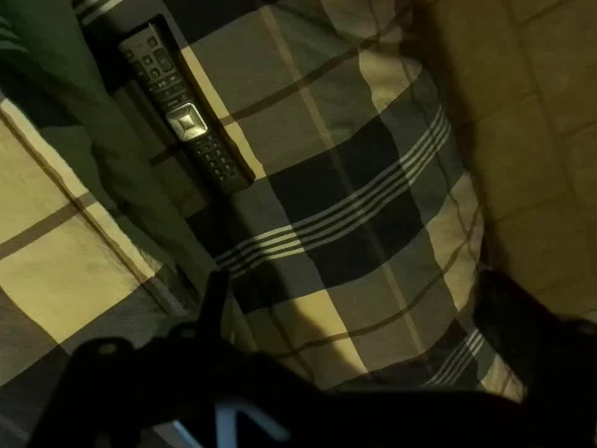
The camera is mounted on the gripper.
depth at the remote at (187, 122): 0.456 meters
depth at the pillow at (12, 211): 0.292 meters
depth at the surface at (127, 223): 0.341 meters
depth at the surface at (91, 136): 0.407 meters
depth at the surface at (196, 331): 0.114 meters
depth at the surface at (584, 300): 1.530 meters
